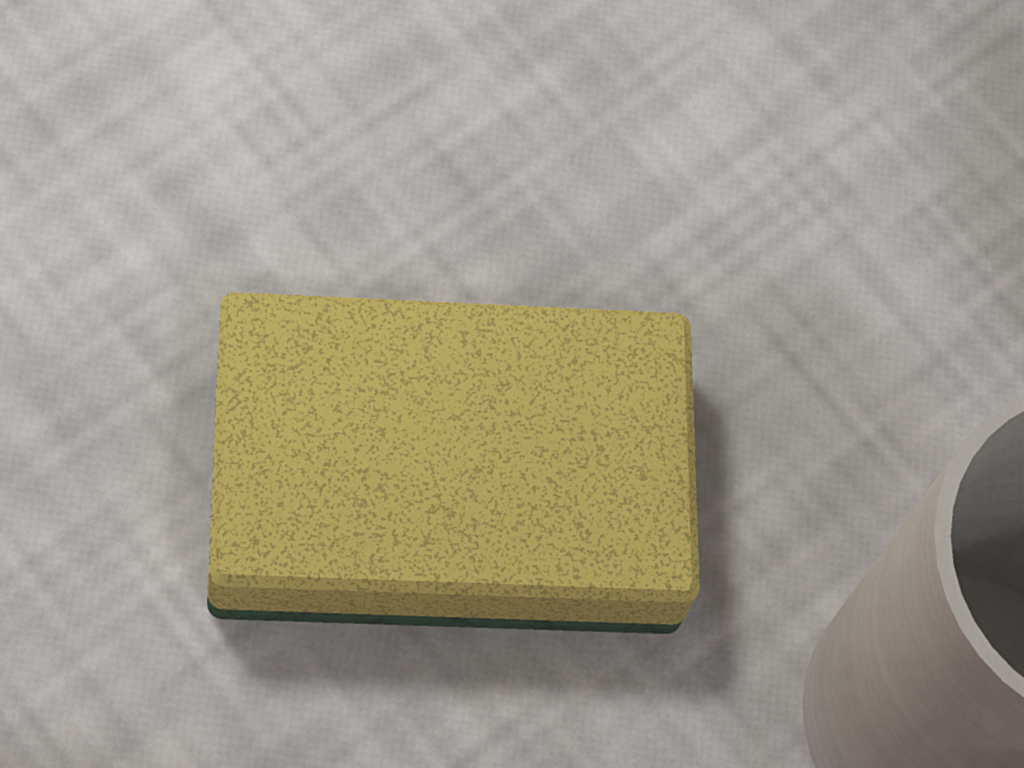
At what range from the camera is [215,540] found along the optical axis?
56.1 centimetres

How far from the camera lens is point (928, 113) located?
65.0cm

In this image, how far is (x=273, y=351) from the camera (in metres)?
0.578

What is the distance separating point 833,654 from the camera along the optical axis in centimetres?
56.2

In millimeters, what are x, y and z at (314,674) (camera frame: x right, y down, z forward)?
(-42, 62, 577)

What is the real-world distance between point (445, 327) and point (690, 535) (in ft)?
0.229

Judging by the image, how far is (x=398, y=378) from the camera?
579 mm

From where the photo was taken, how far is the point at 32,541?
0.581 m

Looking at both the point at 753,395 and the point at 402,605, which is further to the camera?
the point at 753,395

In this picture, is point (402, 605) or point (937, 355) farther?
point (937, 355)

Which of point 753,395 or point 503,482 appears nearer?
point 503,482

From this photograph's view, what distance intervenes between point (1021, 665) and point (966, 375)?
0.071 meters

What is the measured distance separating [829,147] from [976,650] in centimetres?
19.4

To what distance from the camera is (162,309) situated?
0.606 metres

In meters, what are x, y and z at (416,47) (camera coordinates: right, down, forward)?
(-0.023, -0.080, 0.640)

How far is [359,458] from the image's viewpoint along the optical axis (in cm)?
57.1
